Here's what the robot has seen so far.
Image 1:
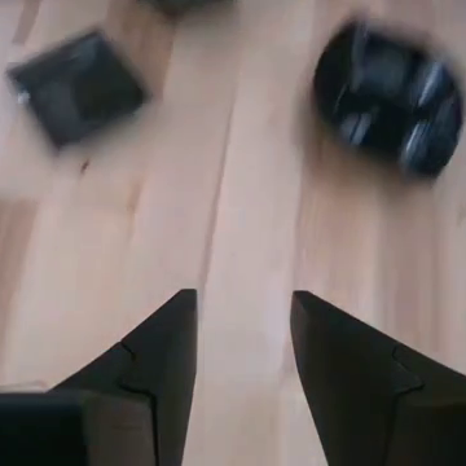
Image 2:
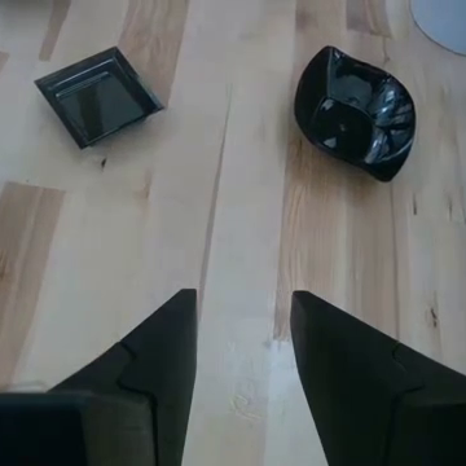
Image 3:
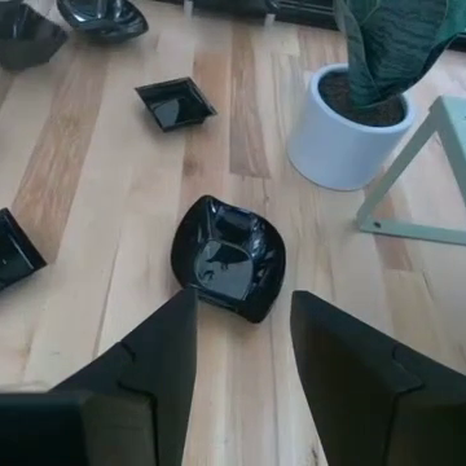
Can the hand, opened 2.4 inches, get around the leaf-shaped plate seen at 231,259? No.
